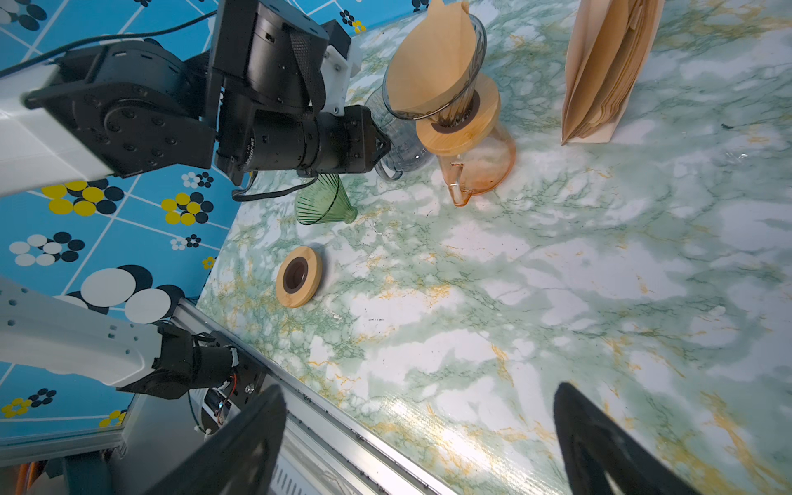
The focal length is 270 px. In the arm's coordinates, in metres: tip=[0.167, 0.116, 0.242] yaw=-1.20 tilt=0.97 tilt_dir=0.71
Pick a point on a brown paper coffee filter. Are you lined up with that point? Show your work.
Brown paper coffee filter: pixel (446, 24)
Spot straight below the gripper: (517, 381)
Error right in the image ≈ 0.003 m
Error up in the image ≈ 0.296 m
Image right, in the arm's axes = (cos(yaw), sin(yaw)) = (cos(-1.20), sin(-1.20)) = (0.362, -0.932)
Image up, in the arm's axes = (-sin(yaw), cos(yaw)) = (0.932, 0.362)
Move = error right · image right + error up · image up = 0.003 · (0.362, -0.932) + 0.296 · (0.932, 0.362) = (0.277, 0.104) m
Target = tip + move = (0.167, 0.116) + (0.277, 0.104) = (0.444, 0.220) m
Length of the move = √(0.277² + 0.104²) = 0.296 m
Lined up (within 0.02 m)? 0.296 ≥ 0.02, so no
